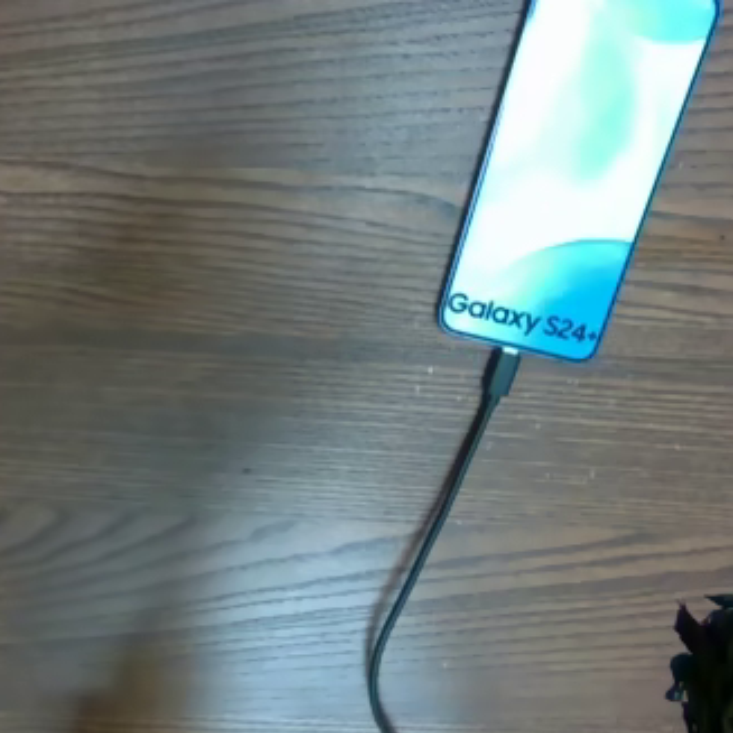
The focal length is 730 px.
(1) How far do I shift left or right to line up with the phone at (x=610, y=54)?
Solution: 128 millimeters to the right
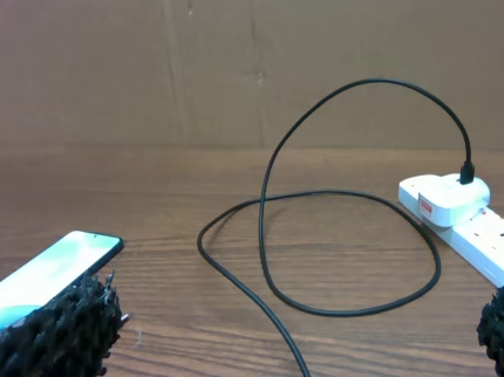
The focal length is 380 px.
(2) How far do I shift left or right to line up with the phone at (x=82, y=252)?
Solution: 241 millimeters to the left
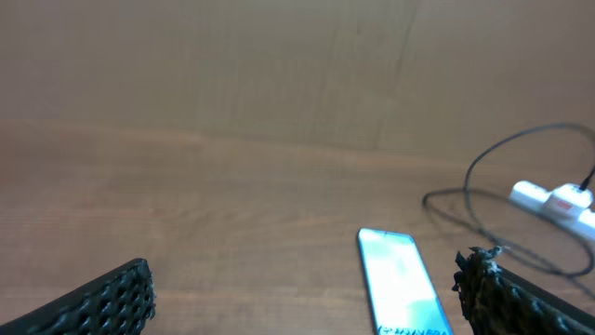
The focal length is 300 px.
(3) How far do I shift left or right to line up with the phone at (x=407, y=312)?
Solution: 109 millimeters to the right
